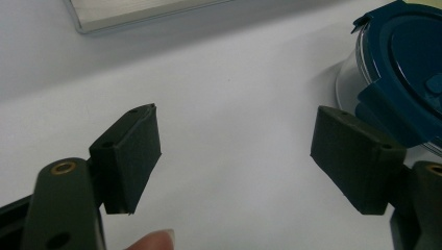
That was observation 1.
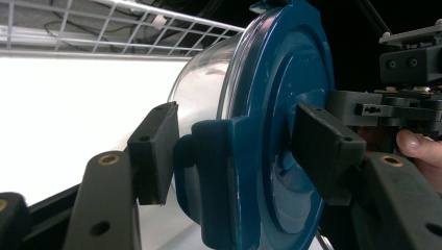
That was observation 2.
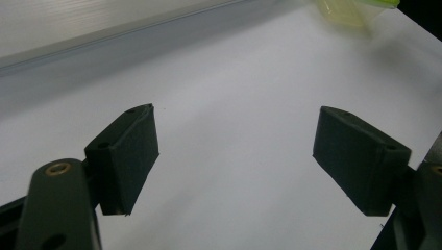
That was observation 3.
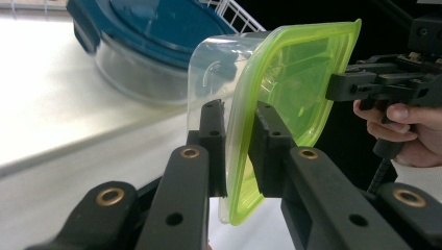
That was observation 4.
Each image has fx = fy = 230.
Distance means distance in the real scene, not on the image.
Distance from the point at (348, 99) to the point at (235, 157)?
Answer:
Around 0.142 m
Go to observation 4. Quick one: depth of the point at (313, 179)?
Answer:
Around 0.064 m
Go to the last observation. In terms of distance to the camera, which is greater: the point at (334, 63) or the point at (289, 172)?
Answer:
The point at (334, 63)
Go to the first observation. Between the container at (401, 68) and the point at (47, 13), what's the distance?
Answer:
Around 0.303 m
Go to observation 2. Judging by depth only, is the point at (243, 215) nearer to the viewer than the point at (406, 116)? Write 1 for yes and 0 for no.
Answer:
1
